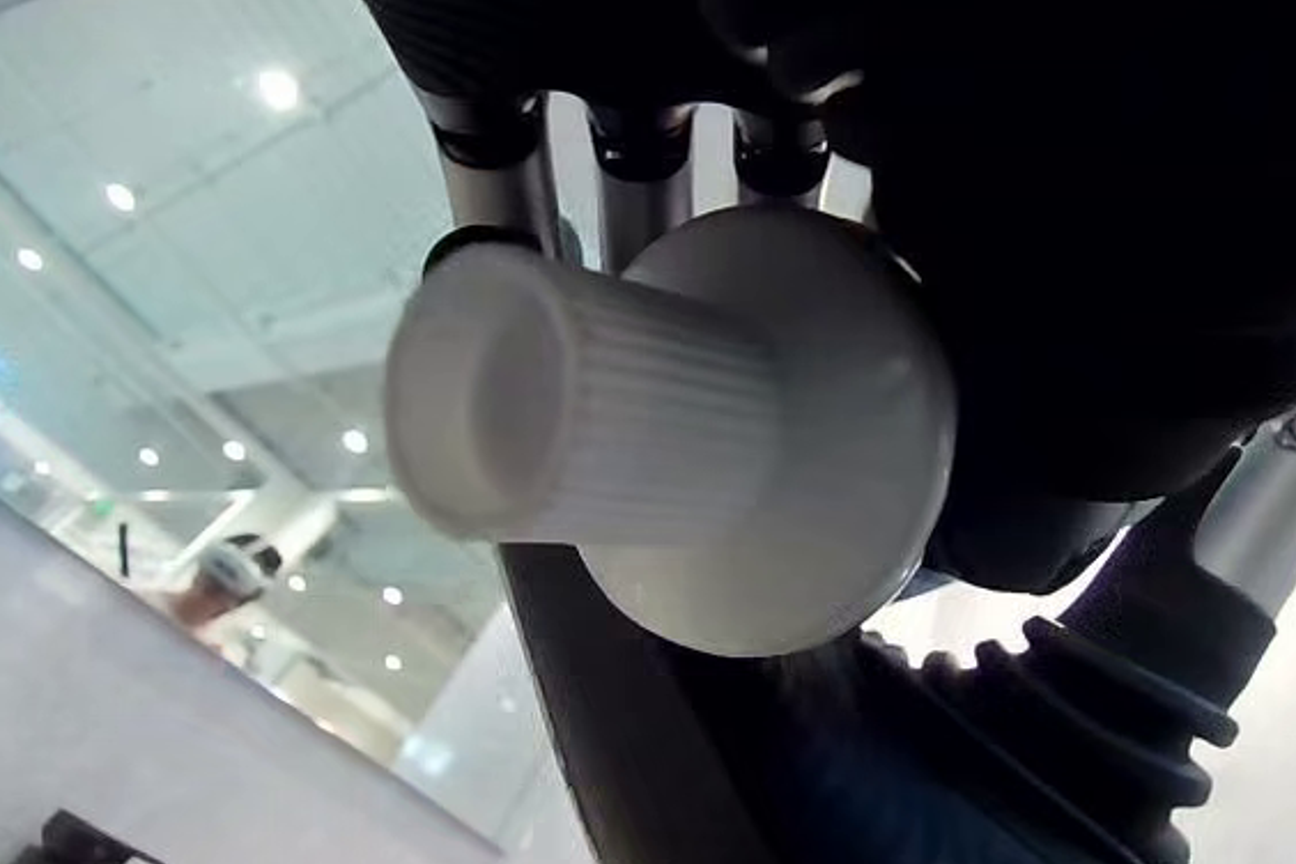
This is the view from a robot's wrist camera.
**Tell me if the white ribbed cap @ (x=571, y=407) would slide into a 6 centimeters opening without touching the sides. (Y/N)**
Y

